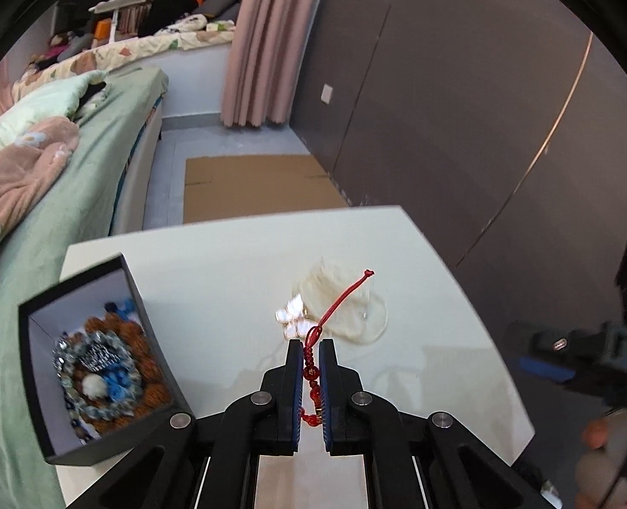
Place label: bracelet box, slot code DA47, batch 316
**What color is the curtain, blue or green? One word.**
Pink

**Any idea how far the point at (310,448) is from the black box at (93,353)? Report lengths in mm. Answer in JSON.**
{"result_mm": 170}

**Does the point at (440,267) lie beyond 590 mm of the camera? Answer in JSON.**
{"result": false}

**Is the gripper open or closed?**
Nearly closed, pinching a red cord

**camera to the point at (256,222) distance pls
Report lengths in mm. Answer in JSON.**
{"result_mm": 284}

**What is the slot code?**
DA47

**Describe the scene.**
A black gripper holds a red beaded cord over a white table, where an open box of beaded jewelry and a small pale pouch sit. A bed with green bedding is on the left, with a pink curtain and a flat piece of cardboard on the floor behind the table. A dark panelled surface is on the right, and part of another device and a hand show at the right edge.

